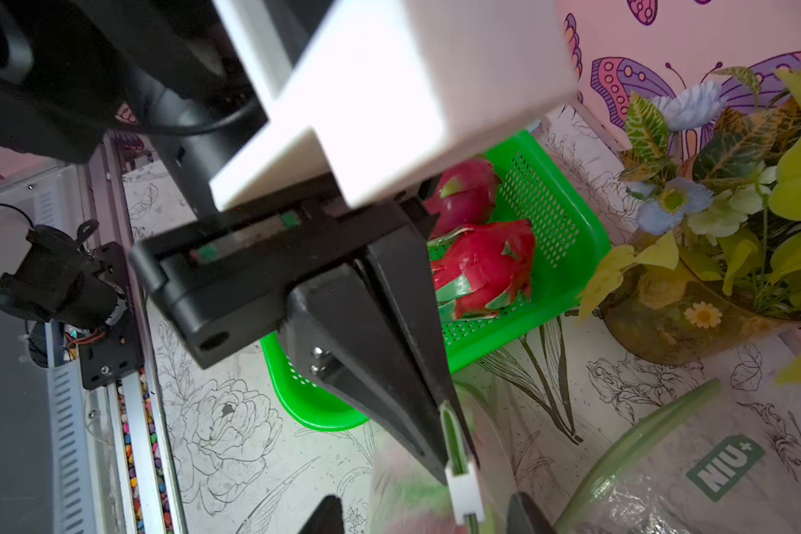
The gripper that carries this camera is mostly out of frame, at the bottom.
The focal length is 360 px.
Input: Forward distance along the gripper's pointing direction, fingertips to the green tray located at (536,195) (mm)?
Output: Estimated 398 millimetres.
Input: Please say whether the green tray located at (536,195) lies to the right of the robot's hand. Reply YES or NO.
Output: YES
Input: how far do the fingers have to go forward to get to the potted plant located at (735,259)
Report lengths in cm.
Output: Around 20.6 centimetres to go.
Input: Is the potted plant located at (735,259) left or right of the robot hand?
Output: Right, as far as I can tell.
